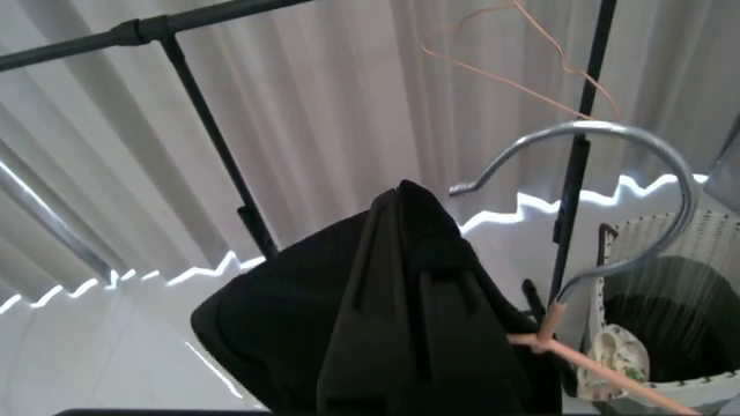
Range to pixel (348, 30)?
108.1 cm
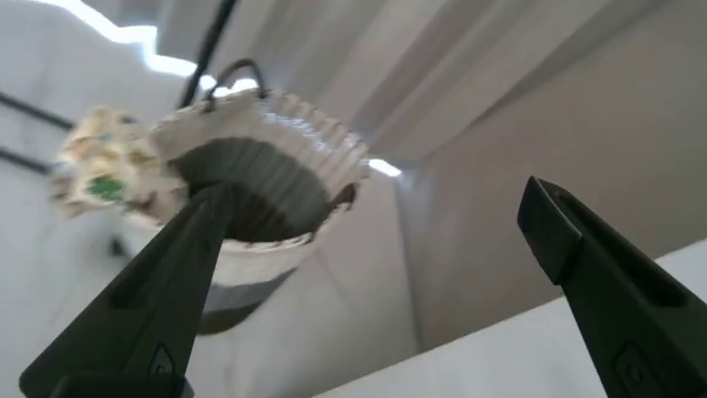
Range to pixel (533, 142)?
128.4 cm
